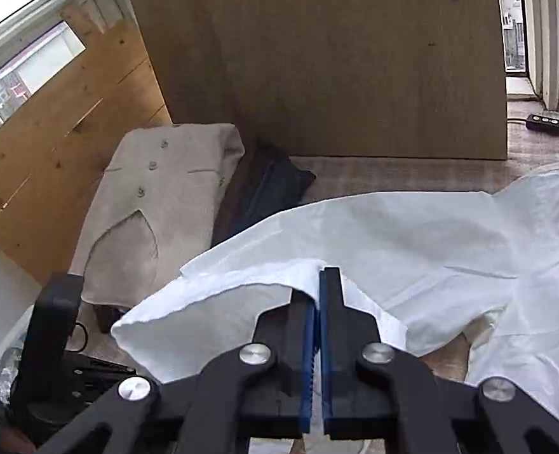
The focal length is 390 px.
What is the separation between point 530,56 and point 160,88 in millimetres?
604

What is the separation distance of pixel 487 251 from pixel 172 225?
0.33 metres

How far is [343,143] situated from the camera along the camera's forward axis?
52.7 cm

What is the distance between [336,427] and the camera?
74 millimetres

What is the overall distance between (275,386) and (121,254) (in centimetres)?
41.1

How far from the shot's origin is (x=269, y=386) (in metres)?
0.08

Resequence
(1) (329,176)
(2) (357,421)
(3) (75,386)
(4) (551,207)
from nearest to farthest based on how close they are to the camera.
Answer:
(2) (357,421) → (3) (75,386) → (4) (551,207) → (1) (329,176)

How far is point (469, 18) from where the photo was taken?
336 mm

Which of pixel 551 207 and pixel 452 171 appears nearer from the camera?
pixel 551 207

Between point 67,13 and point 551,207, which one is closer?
point 551,207

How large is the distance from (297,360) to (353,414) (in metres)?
0.02

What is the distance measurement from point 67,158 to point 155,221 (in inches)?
10.13

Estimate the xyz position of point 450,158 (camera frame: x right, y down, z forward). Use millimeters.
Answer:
(217, -84, 461)

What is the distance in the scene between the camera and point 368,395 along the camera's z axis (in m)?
0.08

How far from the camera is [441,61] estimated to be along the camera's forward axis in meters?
0.39

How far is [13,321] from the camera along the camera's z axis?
0.49 metres

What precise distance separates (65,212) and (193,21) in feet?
1.18

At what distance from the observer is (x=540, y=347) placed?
25.4 cm

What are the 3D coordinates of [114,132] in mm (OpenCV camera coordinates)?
(-289, -155, 624)

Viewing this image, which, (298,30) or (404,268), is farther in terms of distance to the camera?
(298,30)

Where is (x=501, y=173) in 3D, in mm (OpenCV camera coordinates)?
(265, -59, 413)

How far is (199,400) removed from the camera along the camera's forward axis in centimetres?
7.2

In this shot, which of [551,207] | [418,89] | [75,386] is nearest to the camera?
[75,386]
